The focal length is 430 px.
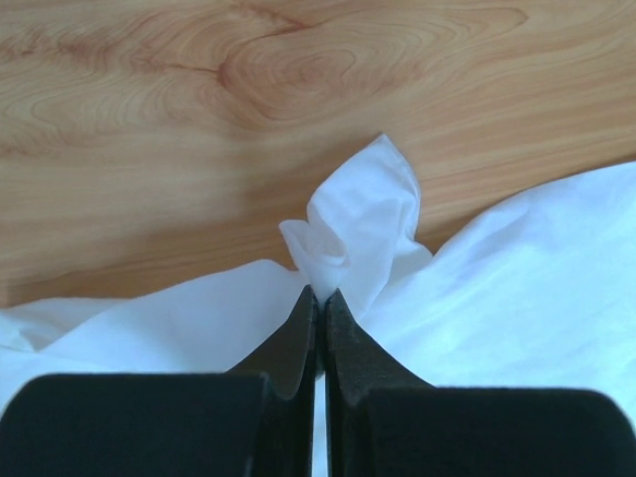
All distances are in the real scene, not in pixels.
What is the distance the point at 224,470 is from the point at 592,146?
0.868ft

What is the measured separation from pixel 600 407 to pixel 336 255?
0.145 meters

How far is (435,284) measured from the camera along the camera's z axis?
230mm

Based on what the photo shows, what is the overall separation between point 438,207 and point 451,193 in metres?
0.010

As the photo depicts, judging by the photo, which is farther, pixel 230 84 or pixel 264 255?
pixel 264 255

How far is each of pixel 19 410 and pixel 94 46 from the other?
190 millimetres

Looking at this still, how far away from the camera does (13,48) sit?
17.7cm

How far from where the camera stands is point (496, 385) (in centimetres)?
3.3

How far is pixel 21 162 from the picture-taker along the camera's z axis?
188 millimetres

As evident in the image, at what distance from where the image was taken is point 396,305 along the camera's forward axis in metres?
0.230

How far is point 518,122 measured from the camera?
220 mm

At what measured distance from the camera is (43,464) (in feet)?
0.097

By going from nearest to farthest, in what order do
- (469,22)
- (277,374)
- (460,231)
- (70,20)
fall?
(277,374) < (70,20) < (469,22) < (460,231)

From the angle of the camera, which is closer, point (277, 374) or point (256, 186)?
point (277, 374)

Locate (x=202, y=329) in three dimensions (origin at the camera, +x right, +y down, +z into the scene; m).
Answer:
(-0.056, 0.044, 0.208)

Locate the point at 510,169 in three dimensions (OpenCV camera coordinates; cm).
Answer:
(10.3, -3.7, 22.6)

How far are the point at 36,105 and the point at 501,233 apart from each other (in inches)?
9.14

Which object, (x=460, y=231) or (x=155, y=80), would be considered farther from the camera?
(x=460, y=231)

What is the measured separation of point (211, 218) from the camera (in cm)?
20.8

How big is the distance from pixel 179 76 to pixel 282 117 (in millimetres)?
48

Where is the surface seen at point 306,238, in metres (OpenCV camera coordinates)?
(-0.005, 0.000, 0.181)

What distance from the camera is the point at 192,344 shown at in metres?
0.206

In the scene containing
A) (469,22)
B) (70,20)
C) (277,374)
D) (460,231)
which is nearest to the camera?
(277,374)
